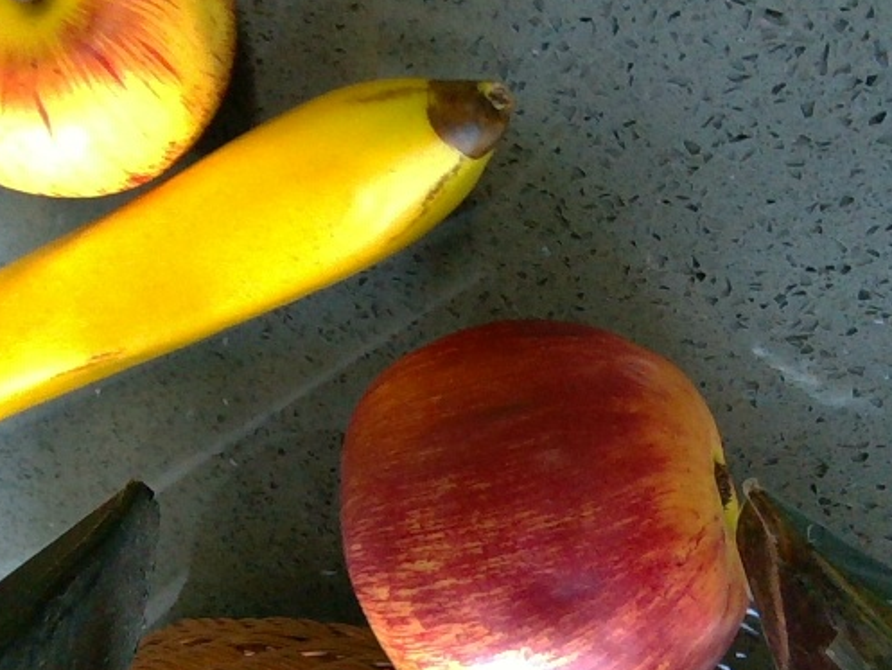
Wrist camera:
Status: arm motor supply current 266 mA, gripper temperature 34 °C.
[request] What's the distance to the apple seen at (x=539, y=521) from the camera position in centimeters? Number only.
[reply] 10.3
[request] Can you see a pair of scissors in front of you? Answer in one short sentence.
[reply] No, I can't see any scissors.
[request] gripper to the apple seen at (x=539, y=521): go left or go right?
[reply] right
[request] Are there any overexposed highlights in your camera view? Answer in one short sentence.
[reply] Yes, there are bright, washed-out highlights on parts of the fruit.
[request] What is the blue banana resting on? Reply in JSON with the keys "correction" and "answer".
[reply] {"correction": "The banana is yellow, not blue.", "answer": "a grey speckled surface"}
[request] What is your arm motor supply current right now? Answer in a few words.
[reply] 266 mA
